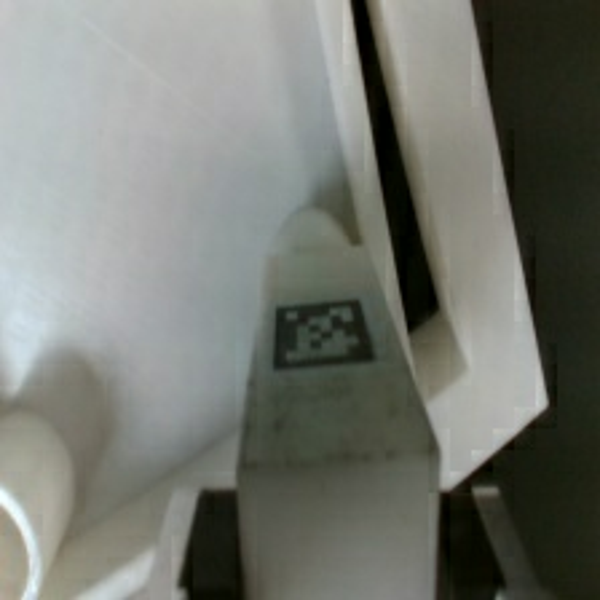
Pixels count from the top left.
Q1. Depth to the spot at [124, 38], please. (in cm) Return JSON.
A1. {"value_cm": 13.5}

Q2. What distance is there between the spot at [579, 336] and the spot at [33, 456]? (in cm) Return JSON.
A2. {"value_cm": 19.7}

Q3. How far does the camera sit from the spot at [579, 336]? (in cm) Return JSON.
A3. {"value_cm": 15.8}

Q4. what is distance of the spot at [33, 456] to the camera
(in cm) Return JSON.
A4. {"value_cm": 14.5}

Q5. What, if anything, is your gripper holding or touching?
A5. Seemingly a white, rounded object

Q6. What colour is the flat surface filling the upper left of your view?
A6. White or light grey

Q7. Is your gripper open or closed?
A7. It's hard to tell, because the finger in front blocks the view of any gap between the fingers.

